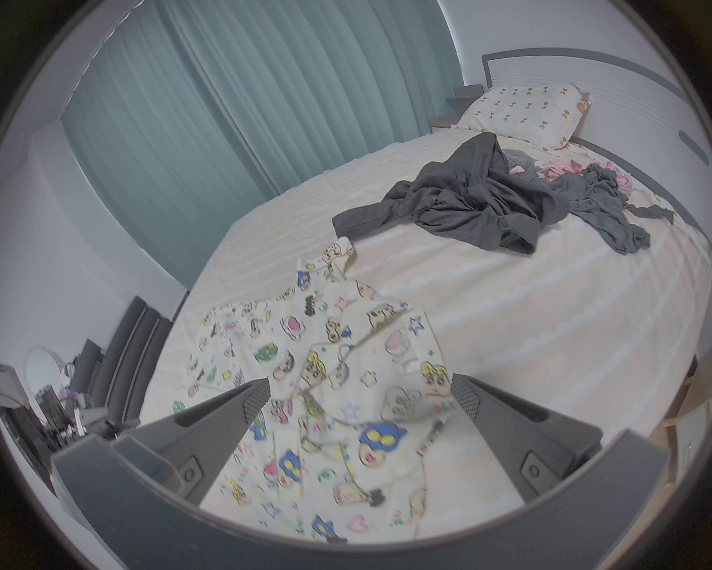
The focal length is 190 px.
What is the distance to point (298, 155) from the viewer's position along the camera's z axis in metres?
1.183

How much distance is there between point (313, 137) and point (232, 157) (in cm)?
63.1

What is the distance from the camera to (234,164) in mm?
1149

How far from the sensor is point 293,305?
37.7 centimetres

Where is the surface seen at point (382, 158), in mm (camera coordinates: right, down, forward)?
(137, -640, 857)

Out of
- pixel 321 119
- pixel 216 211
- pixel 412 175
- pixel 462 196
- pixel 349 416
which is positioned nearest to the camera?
pixel 349 416

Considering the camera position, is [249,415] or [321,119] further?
[321,119]

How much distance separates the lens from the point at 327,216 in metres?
0.609

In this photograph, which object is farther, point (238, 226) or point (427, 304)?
point (238, 226)

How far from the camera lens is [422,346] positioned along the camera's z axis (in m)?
0.234

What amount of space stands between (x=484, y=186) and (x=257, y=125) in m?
1.468

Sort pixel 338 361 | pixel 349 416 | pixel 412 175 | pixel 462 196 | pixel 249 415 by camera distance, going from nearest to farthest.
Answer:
pixel 249 415 → pixel 349 416 → pixel 338 361 → pixel 462 196 → pixel 412 175

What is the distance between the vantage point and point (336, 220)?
463 millimetres

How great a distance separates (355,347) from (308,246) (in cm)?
35.7

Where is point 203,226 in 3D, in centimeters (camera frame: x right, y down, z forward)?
(-141.2, -54.4, 144.2)

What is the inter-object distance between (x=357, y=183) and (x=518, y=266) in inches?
25.55

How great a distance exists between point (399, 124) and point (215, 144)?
1357 millimetres

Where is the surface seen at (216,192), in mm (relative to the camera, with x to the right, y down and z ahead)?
(-1144, -758, 1262)

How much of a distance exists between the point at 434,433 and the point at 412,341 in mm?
115

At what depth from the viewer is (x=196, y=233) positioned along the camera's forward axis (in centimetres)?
147.5

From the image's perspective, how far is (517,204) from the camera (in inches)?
9.81

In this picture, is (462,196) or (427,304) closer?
(427,304)

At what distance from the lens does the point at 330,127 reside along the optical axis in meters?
1.080
